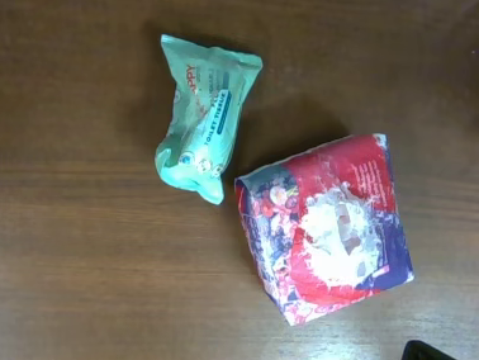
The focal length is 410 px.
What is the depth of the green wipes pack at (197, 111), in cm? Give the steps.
Physical span ~ 11.2 cm
Edge pixels: (180, 187), (212, 48)
Span in the image = sqrt((212 - 180)**2 + (187 - 48)**2) = 143 px
Depth = focal length * physical span / span in the image = 410 * 11.2 / 143 = 32.1 cm
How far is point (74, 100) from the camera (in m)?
0.341
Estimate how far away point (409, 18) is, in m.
0.364
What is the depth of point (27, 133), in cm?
34.0
